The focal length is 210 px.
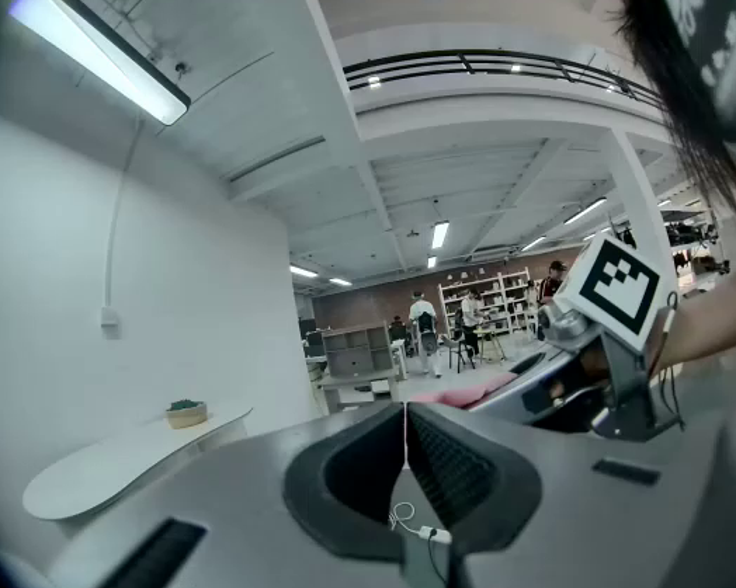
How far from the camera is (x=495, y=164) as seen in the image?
2.067m

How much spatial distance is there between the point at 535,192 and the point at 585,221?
2104 millimetres

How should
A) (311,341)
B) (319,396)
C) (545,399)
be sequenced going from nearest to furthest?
1. (545,399)
2. (319,396)
3. (311,341)

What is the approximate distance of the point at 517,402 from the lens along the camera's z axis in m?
0.119

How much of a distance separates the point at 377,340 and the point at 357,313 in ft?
7.794

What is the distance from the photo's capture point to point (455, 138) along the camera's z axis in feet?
4.533

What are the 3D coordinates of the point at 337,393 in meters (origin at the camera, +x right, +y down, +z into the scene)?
(-0.452, 1.405, 2.828)

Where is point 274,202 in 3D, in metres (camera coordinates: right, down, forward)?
(-1.181, -1.126, 2.458)

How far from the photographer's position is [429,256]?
15.131 feet

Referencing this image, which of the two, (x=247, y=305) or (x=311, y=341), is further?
(x=311, y=341)

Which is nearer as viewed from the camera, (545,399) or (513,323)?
(545,399)

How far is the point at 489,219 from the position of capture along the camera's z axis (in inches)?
139.66

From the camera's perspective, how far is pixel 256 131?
1389 mm

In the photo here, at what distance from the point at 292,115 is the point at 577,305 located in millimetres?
1992

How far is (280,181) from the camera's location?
177.7 cm

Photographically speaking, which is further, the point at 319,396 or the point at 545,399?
the point at 319,396

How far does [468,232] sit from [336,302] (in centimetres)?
346.7

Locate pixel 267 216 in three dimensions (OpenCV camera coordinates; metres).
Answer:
(-1.258, -0.948, 2.465)

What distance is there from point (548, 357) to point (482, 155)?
2656 millimetres

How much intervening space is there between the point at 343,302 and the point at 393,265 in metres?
1.534

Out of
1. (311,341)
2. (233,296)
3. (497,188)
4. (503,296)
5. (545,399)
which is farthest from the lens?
(311,341)

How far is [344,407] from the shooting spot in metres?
2.735

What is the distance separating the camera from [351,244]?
3929mm
